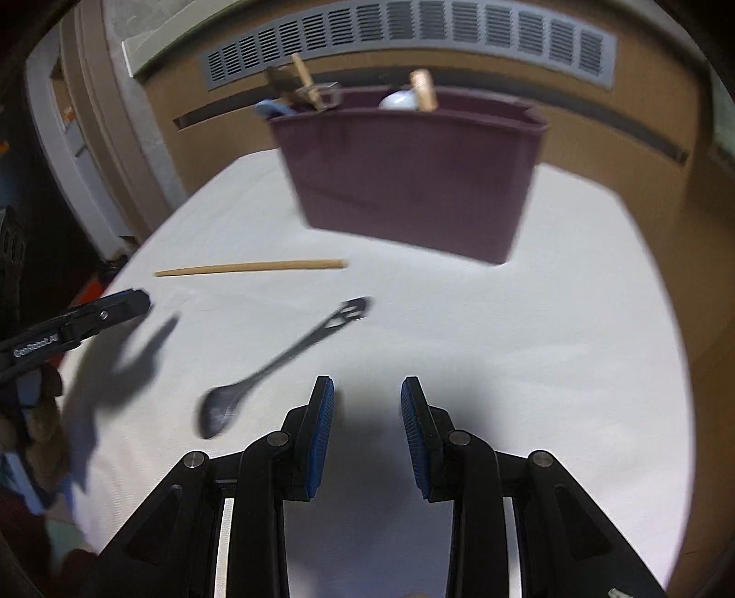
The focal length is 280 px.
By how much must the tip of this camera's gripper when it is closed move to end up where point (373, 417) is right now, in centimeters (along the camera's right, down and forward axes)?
(0.3, 1.7, 0.9)

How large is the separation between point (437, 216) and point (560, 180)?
23.0 cm

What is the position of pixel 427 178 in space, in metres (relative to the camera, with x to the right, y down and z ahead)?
(0.037, -0.081, 0.155)

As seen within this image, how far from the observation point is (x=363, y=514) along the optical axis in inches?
4.27

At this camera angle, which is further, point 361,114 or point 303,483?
point 361,114

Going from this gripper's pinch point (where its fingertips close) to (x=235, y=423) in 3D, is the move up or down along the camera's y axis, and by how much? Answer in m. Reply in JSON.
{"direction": "down", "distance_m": 0.028}

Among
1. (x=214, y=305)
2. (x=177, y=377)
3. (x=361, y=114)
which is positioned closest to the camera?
(x=361, y=114)

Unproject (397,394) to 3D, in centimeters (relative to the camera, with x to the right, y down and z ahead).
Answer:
(1.6, 4.3, 14.4)

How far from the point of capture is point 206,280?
219mm

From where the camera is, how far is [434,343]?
0.523 feet

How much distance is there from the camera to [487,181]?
13.9 centimetres

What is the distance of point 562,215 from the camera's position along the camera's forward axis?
0.720ft

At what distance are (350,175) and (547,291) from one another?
0.522 feet

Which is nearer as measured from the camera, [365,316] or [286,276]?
[365,316]

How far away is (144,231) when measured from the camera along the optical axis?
1.641 feet

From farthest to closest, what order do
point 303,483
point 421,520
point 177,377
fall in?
point 177,377, point 421,520, point 303,483

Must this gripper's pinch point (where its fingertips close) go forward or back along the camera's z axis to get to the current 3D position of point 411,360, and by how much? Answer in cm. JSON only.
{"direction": "forward", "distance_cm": 2.5}

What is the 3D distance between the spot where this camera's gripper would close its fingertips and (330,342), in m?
0.049

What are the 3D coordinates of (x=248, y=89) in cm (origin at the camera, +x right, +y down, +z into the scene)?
(-18.5, -35.0, 31.2)

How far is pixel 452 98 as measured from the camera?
0.533 ft

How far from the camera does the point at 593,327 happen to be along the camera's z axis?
0.147 m

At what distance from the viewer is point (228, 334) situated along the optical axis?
181 mm

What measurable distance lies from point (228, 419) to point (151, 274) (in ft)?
0.690

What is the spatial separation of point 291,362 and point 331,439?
53mm

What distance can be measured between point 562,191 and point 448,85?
185 mm

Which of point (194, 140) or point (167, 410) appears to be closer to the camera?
point (167, 410)

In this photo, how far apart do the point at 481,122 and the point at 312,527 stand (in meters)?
0.218
